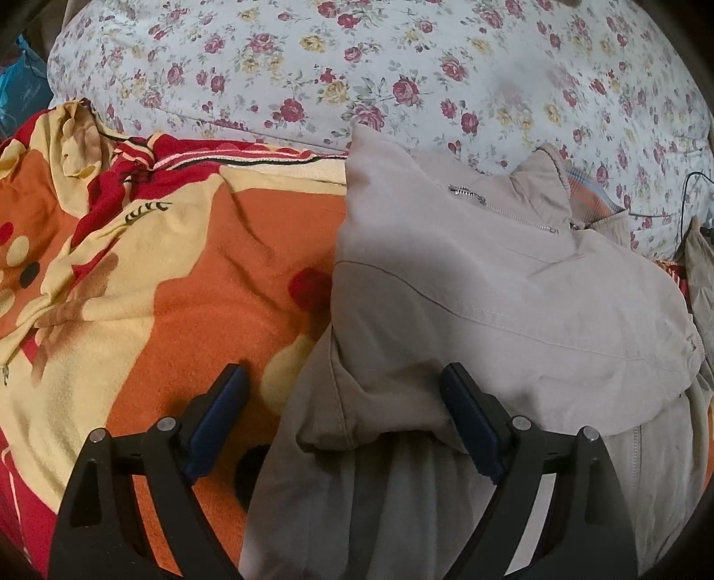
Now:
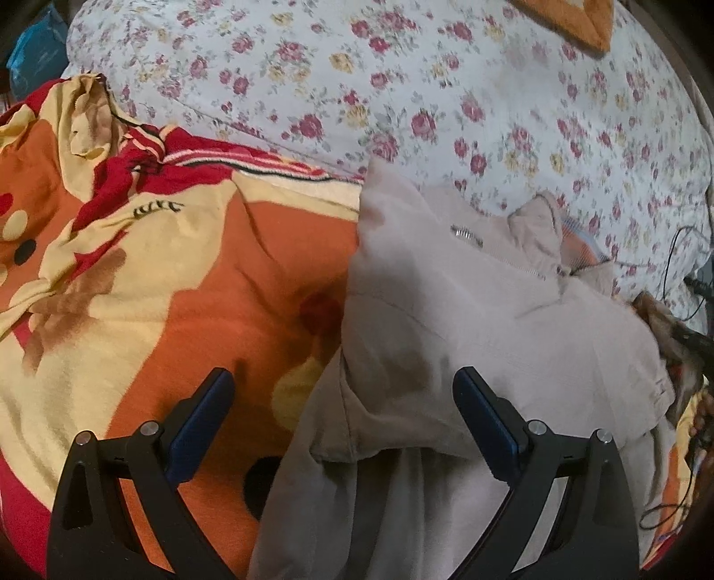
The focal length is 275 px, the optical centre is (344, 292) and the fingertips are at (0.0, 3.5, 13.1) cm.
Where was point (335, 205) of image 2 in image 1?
[325, 182]
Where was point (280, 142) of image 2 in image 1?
[264, 131]
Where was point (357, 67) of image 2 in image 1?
[329, 45]
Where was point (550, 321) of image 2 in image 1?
[567, 278]
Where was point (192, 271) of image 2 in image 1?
[181, 264]
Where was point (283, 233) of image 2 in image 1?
[270, 216]
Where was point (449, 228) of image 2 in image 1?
[446, 189]
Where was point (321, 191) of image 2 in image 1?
[310, 171]
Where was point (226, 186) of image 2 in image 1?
[213, 180]
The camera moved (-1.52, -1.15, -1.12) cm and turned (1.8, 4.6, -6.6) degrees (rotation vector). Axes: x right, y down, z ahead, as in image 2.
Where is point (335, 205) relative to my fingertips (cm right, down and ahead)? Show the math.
Same point in image 1: (325, 182)
Lens distortion: small
With the camera's turn undone = (325, 182) rotated by (-1.8, -4.6, 6.6) degrees = (315, 188)
Shift in x = 315 − 335 = -20 px
Pixels from centre = 315 − 344 = -29 px
Depth = (focal length × move right − pixels from centre × move ahead) / shift = (275 × (-1.52) − (-29) × (-1.12)) / (-20) = (-418 − 32.48) / (-20) = -450.48 / (-20) = 22.5 cm
Right of the camera ≈ -0.7 cm
Down from the camera ≈ -7.4 cm
Offset = (right, down, depth) − fingertips = (-0.7, -7.4, 22.5) − (0.0, 3.5, 13.1) = (-0.7, -10.9, 9.4) cm
Would the fingertips close on that exact spot? no
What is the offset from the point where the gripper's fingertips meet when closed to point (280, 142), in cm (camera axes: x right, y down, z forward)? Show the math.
Same point in image 1: (264, 131)
Lens distortion: too large to triangulate
Depth by eye ≈ 24.4 cm
Right of the camera ≈ -6.4 cm
Down from the camera ≈ -15.3 cm
Offset = (right, down, depth) − fingertips = (-6.4, -15.3, 24.4) − (0.0, 3.5, 13.1) = (-6.4, -18.8, 11.3) cm
Would the fingertips close on that exact spot? no
